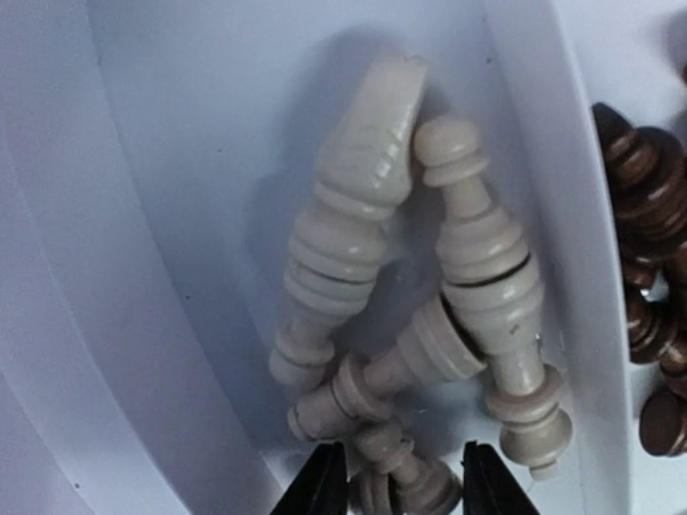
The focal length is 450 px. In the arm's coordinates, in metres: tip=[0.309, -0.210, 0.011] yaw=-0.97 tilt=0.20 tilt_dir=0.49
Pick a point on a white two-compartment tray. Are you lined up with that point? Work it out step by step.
White two-compartment tray: pixel (173, 67)
Spot straight below the gripper: (405, 462)
Error right in the image ≈ -0.045 m
Error up in the image ≈ 0.087 m
Image right, in the arm's axes = (cos(yaw), sin(yaw)) = (cos(-0.97), sin(-0.97)) = (0.565, -0.825)
Image up, in the arm's axes = (-sin(yaw), cos(yaw)) = (0.825, 0.565)
Move = error right · image right + error up · image up = -0.045 · (0.565, -0.825) + 0.087 · (0.825, 0.565) = (0.046, 0.086) m
Goal = tip + move = (0.309, -0.210) + (0.046, 0.086) = (0.355, -0.124) m
Length of the move = √(0.046² + 0.086²) = 0.098 m
Lined up (within 0.02 m)? 0.098 ≥ 0.02, so no
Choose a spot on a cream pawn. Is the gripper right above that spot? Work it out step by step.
Cream pawn: pixel (492, 274)
Spot straight below the gripper: (405, 462)
Error right in the image ≈ 0.015 m
Error up in the image ≈ 0.048 m
Image right, in the arm's axes = (cos(yaw), sin(yaw)) = (cos(-0.97), sin(-0.97)) = (0.565, -0.825)
Image up, in the arm's axes = (-sin(yaw), cos(yaw)) = (0.825, 0.565)
Move = error right · image right + error up · image up = 0.015 · (0.565, -0.825) + 0.048 · (0.825, 0.565) = (0.048, 0.015) m
Goal = tip + move = (0.309, -0.210) + (0.048, 0.015) = (0.357, -0.195) m
Length of the move = √(0.048² + 0.015²) = 0.050 m
Lined up (within 0.02 m)? 0.050 ≥ 0.02, so no
